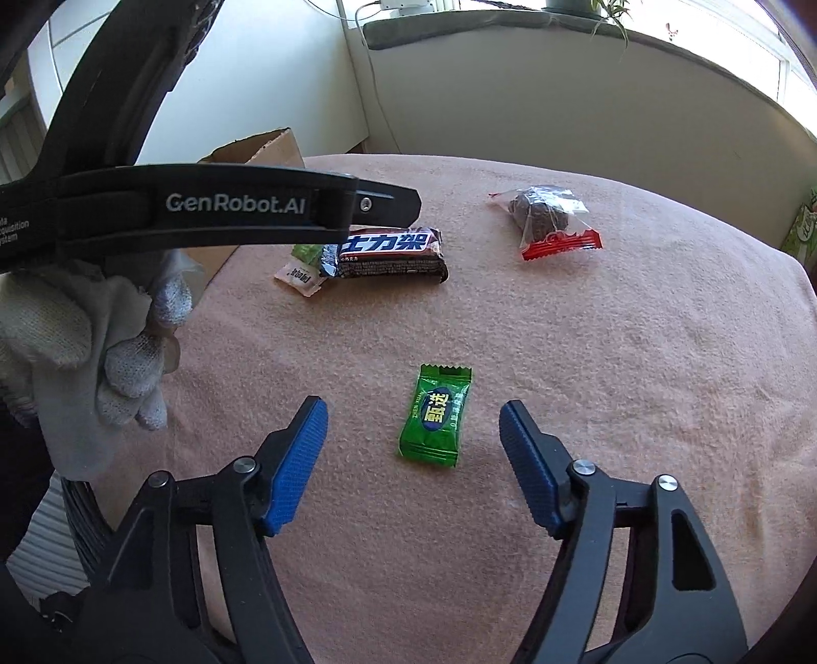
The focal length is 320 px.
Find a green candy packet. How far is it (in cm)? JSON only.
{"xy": [429, 436], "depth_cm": 12.4}
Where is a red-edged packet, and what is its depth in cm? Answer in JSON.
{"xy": [549, 215], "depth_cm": 17.6}
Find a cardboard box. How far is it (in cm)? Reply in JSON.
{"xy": [273, 148], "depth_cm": 26.2}
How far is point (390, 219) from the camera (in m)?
0.13
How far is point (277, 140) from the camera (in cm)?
26.1
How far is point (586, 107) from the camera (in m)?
0.45
